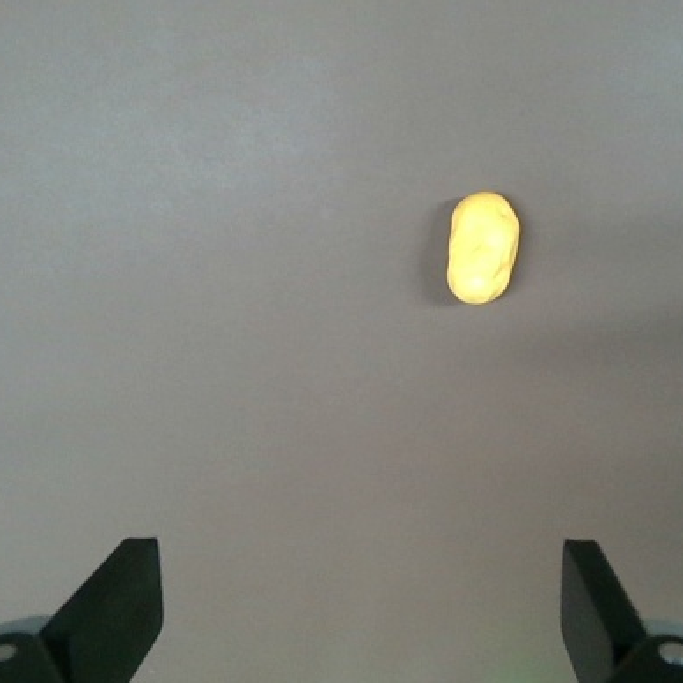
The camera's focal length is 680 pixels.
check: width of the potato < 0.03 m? no
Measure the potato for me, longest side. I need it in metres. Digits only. 0.091
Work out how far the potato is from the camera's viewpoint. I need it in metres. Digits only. 0.550
